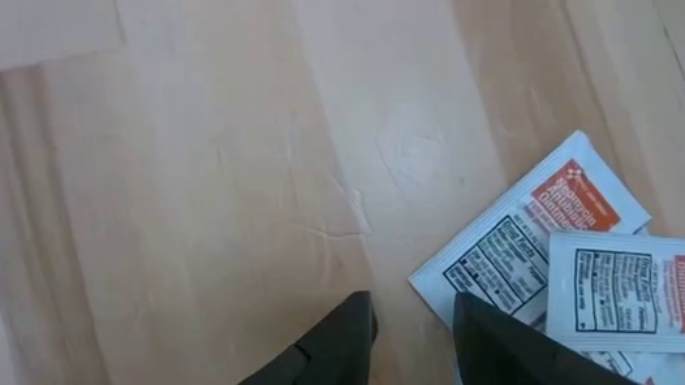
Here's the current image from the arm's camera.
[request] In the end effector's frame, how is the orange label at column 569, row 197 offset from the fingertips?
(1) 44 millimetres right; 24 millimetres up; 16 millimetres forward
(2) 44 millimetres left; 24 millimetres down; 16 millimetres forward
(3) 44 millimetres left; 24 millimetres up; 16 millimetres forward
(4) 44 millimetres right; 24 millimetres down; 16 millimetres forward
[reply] (1)
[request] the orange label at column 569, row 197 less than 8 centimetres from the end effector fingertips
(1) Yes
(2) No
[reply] (1)
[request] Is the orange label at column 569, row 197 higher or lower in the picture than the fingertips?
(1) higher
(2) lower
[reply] (1)
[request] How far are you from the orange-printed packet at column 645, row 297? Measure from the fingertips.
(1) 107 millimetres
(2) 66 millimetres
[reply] (2)
